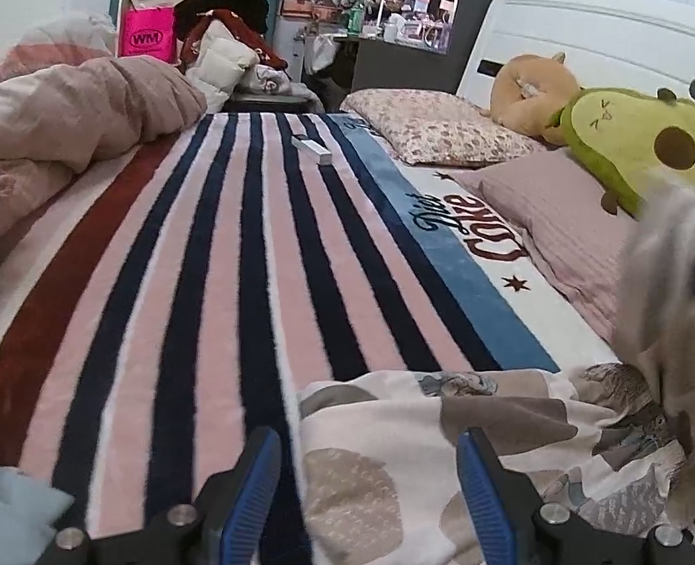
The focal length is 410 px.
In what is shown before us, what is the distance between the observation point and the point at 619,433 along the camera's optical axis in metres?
0.235

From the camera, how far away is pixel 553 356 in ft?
1.240

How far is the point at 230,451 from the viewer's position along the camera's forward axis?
245 millimetres

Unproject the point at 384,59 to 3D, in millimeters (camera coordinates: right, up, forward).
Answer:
(119, 805, 1298)

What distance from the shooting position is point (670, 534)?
0.052 m

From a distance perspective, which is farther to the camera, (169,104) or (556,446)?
(169,104)

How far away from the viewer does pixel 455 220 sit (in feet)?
2.051

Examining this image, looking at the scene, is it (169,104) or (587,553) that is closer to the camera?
(587,553)

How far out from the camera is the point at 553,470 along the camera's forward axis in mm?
222

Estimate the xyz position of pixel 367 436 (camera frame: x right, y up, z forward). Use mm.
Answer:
(11, -89, 224)

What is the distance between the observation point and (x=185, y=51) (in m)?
1.640

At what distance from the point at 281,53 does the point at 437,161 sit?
7.571ft

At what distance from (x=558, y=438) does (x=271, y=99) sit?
184.2 centimetres

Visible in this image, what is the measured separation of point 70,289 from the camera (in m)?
0.365

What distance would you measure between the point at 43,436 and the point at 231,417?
15.0 centimetres

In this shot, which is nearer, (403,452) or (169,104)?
(403,452)

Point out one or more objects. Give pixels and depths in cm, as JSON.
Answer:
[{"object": "patterned pants", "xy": [439, 481], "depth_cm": 21.6}, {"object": "bed", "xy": [214, 308], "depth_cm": 37.3}]

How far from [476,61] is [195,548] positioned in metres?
1.583
